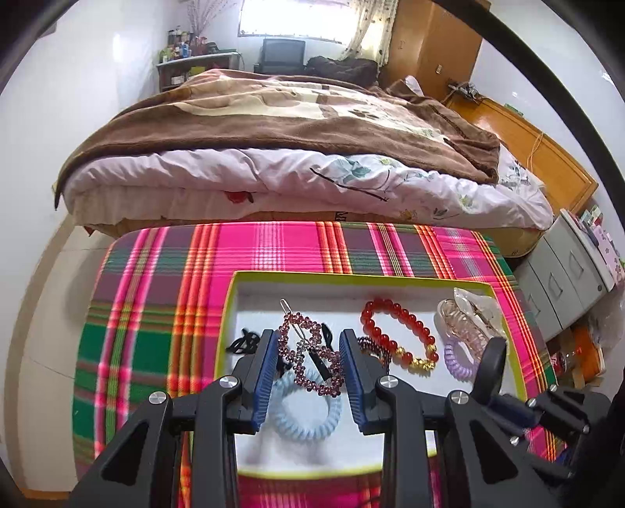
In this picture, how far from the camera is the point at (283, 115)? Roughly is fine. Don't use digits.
sixty-five centimetres

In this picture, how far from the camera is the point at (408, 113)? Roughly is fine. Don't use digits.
one hundred thirteen centimetres

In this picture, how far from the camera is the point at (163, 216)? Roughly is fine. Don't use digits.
forty-nine centimetres

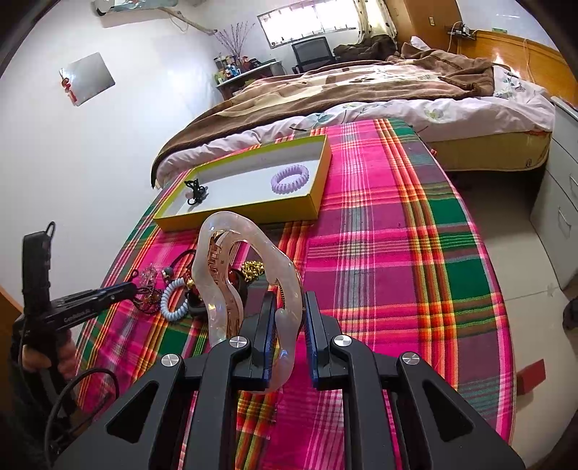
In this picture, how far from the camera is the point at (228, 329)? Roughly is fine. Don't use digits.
ten centimetres

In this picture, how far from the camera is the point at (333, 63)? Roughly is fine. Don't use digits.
one hundred eighty-six centimetres

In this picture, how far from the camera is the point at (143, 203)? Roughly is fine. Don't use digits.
one hundred thirty-nine centimetres

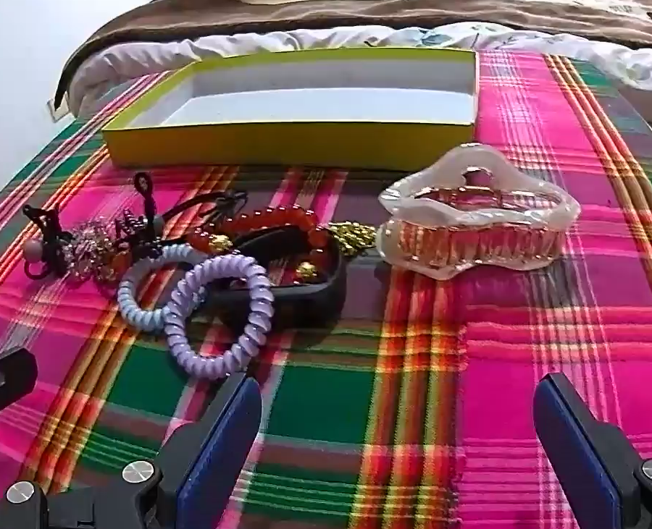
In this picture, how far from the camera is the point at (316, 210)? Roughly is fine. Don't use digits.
twenty-five centimetres

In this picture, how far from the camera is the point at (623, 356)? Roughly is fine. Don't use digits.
fifteen centimetres

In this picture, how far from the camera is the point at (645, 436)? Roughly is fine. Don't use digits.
twelve centimetres

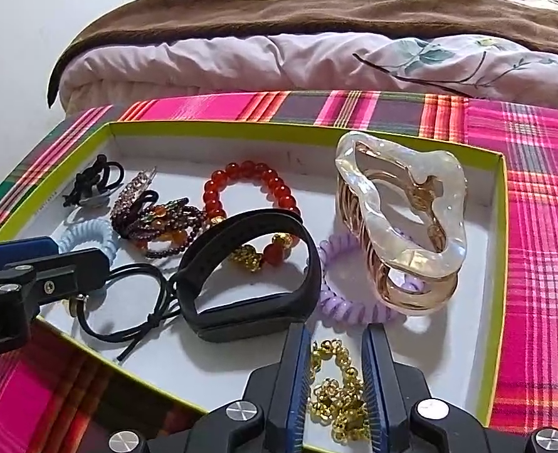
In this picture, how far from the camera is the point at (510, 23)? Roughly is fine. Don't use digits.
fifty-three centimetres

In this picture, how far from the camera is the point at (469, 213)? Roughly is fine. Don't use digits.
eighteen centimetres

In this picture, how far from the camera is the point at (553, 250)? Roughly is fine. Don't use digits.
sixteen centimetres

